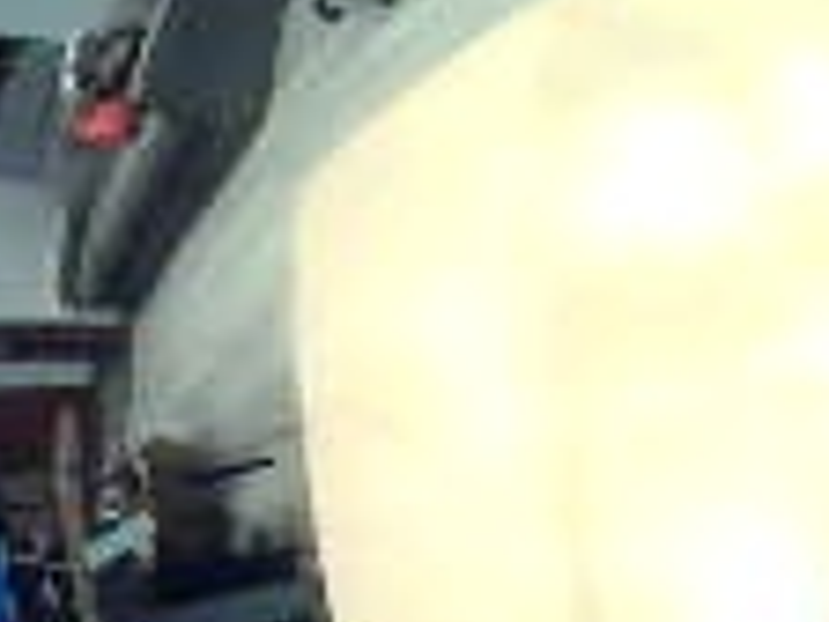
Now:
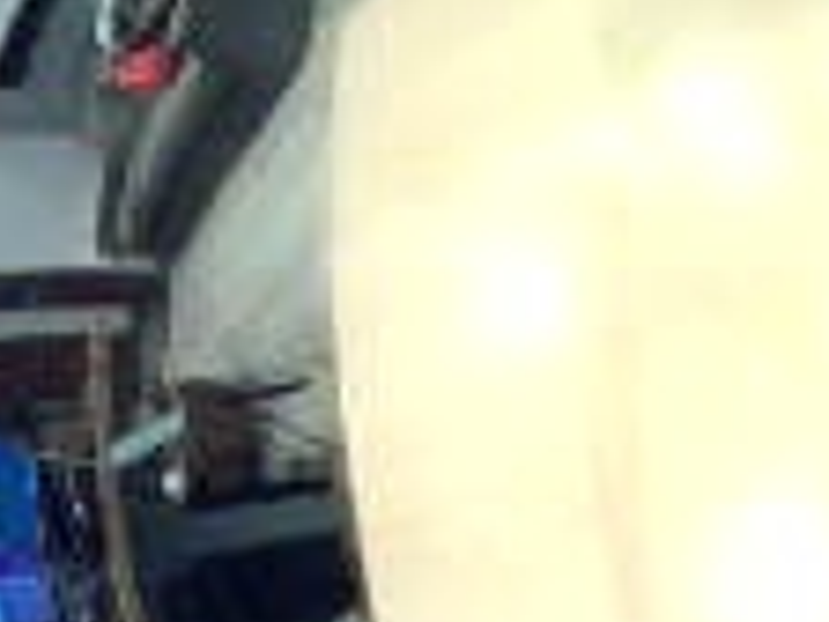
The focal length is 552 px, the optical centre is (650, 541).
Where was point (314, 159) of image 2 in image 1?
[274, 222]
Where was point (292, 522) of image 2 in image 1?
[262, 613]
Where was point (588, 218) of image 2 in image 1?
[553, 507]
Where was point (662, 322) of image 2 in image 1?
[622, 617]
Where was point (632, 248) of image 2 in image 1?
[594, 546]
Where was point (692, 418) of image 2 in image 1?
out of view
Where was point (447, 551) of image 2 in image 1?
out of view
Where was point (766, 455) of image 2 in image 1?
out of view
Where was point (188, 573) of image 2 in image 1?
out of view
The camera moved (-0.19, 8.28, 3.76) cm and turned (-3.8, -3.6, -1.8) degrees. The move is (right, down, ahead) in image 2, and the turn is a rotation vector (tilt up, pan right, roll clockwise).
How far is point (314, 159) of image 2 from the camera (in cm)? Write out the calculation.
In image 1: (274, 222)
Lens distortion: too large to triangulate
Estimated depth ≈ 155.8 cm
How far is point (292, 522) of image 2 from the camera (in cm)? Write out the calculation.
In image 1: (262, 613)
Lens distortion: too large to triangulate
Estimated depth ≈ 91.0 cm
